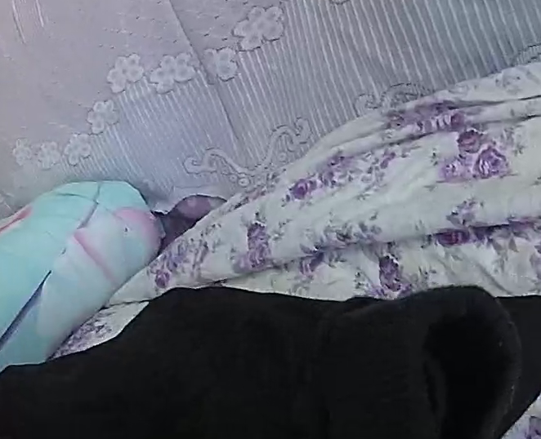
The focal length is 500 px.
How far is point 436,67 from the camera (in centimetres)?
31.9

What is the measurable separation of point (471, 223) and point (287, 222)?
0.136 meters

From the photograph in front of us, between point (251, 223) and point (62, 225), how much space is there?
237 mm

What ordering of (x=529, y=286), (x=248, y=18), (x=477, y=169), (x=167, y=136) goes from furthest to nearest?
(x=167, y=136) > (x=248, y=18) > (x=477, y=169) > (x=529, y=286)

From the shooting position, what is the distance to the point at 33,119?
60.5 centimetres

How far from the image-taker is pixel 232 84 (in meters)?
0.452

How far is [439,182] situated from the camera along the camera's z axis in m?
0.278

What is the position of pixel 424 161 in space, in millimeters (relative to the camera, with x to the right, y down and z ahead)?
(91, -37, 296)

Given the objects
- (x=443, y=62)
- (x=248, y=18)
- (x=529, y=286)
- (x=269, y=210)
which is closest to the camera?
(x=529, y=286)

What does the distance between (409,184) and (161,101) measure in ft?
1.001

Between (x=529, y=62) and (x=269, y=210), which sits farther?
(x=269, y=210)

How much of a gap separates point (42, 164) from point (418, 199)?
1.743 feet

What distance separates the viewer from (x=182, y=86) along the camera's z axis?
484 mm

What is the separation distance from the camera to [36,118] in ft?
1.975

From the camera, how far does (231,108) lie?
0.466 meters

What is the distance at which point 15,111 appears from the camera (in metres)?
0.618

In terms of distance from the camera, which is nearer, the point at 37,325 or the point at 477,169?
the point at 477,169

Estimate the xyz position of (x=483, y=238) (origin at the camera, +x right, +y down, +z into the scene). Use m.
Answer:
(0.109, 0.008, 0.243)

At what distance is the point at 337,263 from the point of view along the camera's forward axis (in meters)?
0.305

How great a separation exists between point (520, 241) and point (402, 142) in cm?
11.5

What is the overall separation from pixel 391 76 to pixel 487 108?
0.083 meters

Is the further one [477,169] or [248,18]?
[248,18]

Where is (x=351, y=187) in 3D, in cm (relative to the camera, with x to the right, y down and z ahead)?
(5.2, -2.1, 32.2)
